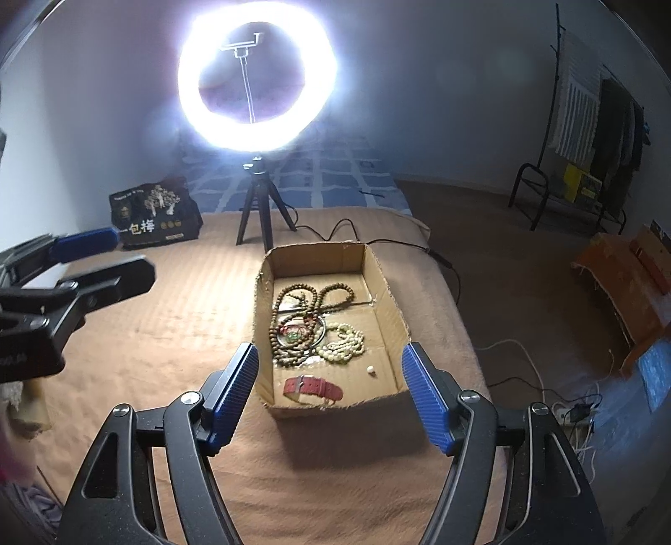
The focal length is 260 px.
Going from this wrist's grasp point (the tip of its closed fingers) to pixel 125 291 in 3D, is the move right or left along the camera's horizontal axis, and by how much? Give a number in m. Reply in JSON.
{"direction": "left", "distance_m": 0.096}

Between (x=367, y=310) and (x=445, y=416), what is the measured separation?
1.058 feet

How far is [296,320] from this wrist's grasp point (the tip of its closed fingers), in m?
0.246

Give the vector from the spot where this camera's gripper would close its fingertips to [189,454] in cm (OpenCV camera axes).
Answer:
(-3.9, 1.1, -7.9)

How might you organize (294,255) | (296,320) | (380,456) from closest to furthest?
(380,456), (296,320), (294,255)

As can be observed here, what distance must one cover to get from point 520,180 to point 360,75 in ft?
4.091

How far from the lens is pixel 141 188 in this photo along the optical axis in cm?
44.7

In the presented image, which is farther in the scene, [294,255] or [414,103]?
[414,103]

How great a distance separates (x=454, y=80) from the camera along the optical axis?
1110 mm

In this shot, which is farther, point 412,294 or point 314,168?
point 314,168

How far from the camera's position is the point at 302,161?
975 millimetres

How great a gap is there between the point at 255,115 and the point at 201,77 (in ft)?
0.416

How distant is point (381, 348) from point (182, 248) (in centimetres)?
47.2

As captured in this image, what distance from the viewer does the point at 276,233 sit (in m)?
0.555

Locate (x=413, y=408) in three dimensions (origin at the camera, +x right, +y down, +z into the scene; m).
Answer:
(0.103, 0.160, 0.279)

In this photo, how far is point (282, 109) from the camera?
0.325 m

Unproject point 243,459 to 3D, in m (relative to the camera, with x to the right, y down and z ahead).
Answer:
(-0.099, 0.204, 0.228)

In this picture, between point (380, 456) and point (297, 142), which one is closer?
point (380, 456)

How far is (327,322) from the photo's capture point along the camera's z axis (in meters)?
0.373

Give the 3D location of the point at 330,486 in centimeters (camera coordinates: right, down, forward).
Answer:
(0.0, 22.2, 21.1)

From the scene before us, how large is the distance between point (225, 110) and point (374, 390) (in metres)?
0.467

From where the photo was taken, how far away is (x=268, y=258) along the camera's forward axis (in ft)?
1.307

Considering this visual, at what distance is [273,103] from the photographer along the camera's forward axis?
1.047 feet

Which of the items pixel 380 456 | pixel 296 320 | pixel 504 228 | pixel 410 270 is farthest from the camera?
pixel 504 228

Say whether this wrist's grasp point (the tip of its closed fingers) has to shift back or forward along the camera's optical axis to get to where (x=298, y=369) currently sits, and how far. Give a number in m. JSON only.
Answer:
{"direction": "forward", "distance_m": 0.184}

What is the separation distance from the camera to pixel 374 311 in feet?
1.272

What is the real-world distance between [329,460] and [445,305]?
1.017 feet
